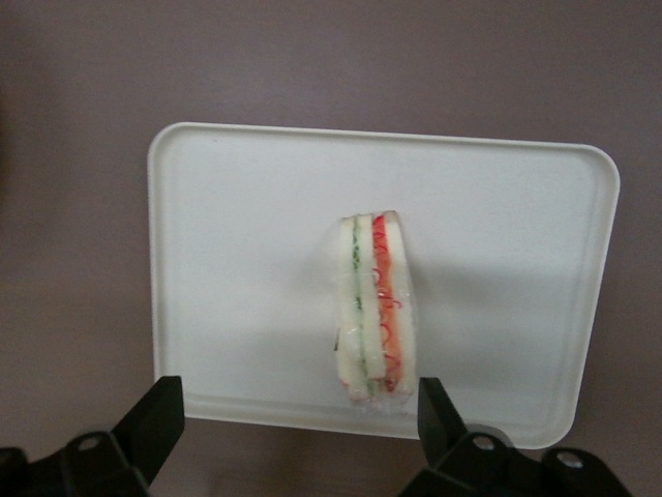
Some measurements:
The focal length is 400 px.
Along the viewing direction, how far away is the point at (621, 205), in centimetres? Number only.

32.2

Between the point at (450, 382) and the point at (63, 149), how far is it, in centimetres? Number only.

39.8

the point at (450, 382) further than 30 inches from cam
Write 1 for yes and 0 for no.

0

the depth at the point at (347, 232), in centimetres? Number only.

31.9

